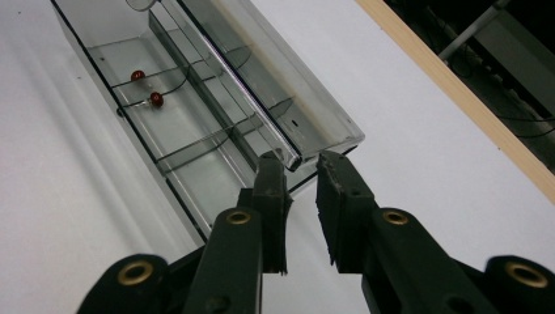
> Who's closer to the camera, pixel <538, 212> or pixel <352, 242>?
pixel <352, 242>
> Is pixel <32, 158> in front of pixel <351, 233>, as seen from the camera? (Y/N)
N
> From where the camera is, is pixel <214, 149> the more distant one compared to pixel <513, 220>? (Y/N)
N
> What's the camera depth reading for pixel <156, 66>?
229 mm
